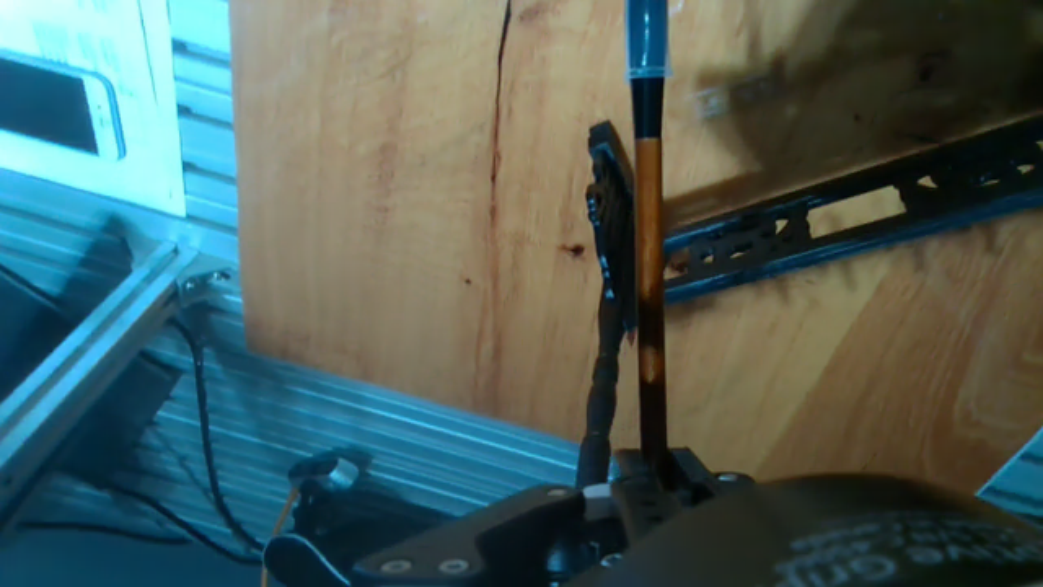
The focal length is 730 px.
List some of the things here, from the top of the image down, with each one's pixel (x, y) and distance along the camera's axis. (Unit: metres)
1. white paper sheet: [126, 43]; 0.477 m
2. smartphone: [61, 105]; 0.513 m

